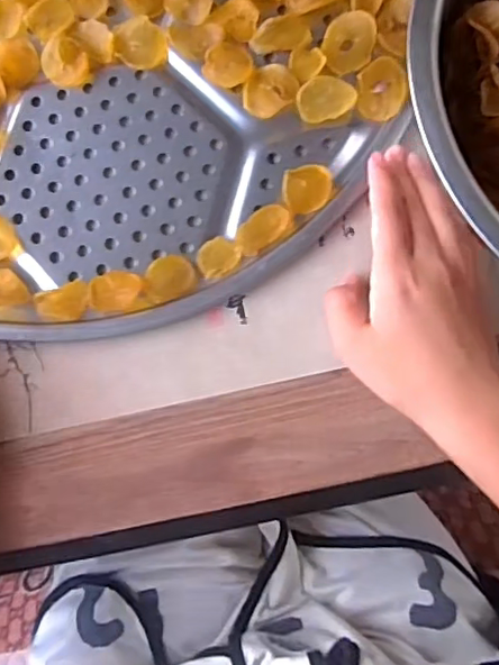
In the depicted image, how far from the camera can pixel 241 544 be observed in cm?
48.7

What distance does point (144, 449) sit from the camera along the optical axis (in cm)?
39.2

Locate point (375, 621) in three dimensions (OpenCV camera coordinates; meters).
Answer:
(0.081, 0.187, 0.478)

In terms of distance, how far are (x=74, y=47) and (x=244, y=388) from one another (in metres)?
0.248

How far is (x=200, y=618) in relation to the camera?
47.8 cm

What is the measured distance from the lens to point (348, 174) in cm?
40.7

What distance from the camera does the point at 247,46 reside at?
413 mm

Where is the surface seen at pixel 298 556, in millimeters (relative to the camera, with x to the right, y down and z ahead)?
(31, 152, 491)

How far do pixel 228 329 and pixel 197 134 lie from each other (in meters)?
0.129

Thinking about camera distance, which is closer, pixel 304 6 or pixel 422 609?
pixel 304 6

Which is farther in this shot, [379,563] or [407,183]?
[379,563]

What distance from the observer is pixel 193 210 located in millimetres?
405

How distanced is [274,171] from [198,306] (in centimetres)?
10.0

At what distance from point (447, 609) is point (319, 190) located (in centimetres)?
29.3

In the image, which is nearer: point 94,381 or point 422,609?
point 94,381

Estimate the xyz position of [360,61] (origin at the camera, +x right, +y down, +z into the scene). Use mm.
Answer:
(72, -179, 413)

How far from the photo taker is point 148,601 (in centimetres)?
46.4

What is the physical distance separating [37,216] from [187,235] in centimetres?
9.8

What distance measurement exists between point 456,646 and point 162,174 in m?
0.363

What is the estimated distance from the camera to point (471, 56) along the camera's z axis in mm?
365

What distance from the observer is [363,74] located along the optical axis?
0.413m
